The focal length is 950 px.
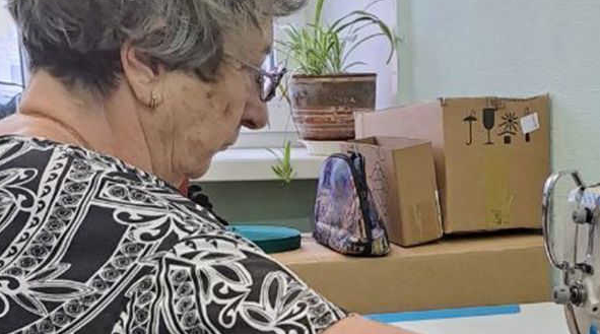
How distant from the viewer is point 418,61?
263 cm

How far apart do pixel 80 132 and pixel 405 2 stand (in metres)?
1.75

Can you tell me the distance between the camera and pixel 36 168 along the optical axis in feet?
2.97

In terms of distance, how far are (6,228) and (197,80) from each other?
0.94 ft

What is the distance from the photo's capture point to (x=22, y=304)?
2.76ft

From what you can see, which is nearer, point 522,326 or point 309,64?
point 522,326

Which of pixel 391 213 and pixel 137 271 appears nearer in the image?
pixel 137 271

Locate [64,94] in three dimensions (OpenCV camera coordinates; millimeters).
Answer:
(-251, -76, 1060)

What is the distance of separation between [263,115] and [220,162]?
4.73 ft

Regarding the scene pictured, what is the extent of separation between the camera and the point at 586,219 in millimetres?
1149

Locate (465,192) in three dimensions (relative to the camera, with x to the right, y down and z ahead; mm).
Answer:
(348, 53, 1986)

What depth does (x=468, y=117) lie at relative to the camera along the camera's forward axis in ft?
6.45

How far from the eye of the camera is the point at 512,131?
1.97 meters

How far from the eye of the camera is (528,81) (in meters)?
2.07

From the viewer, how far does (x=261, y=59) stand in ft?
3.74

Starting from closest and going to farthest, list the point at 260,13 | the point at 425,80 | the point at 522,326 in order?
1. the point at 260,13
2. the point at 522,326
3. the point at 425,80

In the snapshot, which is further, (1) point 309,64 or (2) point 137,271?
(1) point 309,64

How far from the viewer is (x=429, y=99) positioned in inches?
101

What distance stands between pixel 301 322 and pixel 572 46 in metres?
1.27

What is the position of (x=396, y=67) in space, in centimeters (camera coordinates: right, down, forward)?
(28, -28, 275)

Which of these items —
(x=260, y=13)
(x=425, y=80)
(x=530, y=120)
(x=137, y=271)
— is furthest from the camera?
(x=425, y=80)

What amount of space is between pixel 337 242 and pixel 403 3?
0.93 metres

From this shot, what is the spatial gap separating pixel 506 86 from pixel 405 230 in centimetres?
46
